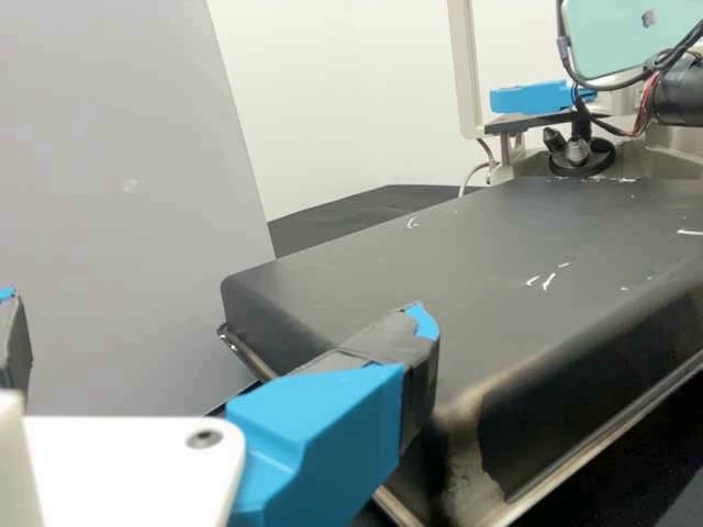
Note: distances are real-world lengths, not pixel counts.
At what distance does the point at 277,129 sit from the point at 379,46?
294 mm

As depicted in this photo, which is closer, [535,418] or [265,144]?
[535,418]

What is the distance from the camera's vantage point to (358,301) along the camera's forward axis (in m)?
0.270

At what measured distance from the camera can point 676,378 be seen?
0.721ft

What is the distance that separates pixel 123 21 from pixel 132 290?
0.177 metres

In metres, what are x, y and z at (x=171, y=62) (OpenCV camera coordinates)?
(-0.123, -0.142, 0.346)

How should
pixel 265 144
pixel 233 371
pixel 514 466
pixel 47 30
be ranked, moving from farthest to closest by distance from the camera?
pixel 265 144
pixel 233 371
pixel 47 30
pixel 514 466

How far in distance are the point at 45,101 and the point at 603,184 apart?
0.394 meters

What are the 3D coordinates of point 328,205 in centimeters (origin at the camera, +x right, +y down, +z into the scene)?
(-4.5, -13.3, 109.2)

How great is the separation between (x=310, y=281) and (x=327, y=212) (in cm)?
71.5

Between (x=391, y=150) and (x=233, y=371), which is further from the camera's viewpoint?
(x=391, y=150)

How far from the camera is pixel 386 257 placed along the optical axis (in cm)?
33.4

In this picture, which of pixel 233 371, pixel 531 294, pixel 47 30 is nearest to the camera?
pixel 531 294

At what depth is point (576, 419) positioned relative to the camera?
0.626 feet

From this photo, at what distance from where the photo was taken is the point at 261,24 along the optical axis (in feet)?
3.229

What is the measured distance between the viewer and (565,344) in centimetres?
19.2

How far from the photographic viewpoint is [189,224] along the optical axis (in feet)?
1.190

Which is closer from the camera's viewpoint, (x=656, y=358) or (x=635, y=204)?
(x=656, y=358)

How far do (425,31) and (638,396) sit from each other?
3.130 feet

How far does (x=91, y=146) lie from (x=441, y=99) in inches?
33.07

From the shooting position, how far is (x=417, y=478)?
172 millimetres

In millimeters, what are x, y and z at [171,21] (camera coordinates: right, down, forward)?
(-122, -169, 344)

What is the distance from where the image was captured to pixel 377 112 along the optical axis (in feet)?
3.750
